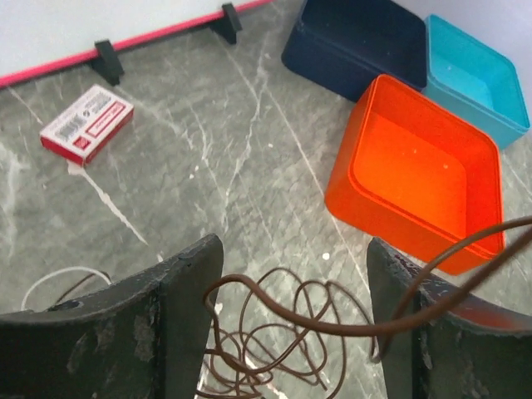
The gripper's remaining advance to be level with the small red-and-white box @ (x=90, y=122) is 154 millimetres.
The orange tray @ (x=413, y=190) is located 317 millimetres from the end effector's fingertips.
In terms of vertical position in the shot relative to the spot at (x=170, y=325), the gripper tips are further up.
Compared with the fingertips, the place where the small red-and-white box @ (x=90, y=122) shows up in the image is higher.
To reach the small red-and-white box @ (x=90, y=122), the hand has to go left.
